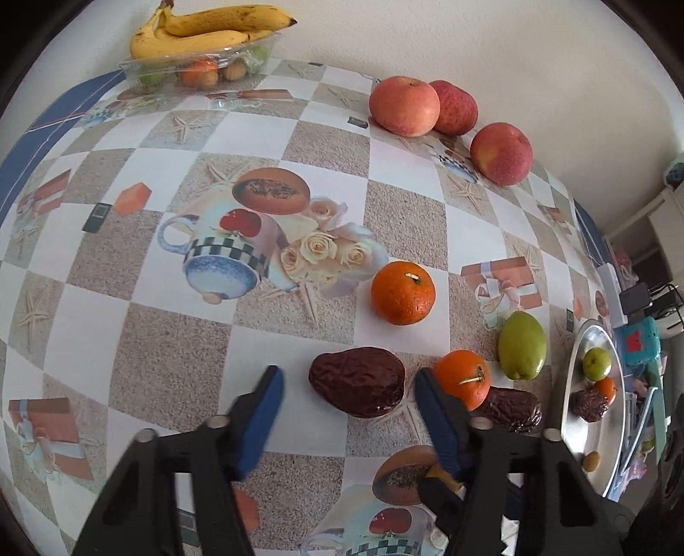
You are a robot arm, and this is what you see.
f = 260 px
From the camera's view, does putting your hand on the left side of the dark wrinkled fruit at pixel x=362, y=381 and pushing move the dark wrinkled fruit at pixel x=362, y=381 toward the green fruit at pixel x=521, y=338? yes
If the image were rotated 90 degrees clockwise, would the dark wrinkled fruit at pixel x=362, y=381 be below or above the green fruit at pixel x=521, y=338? above
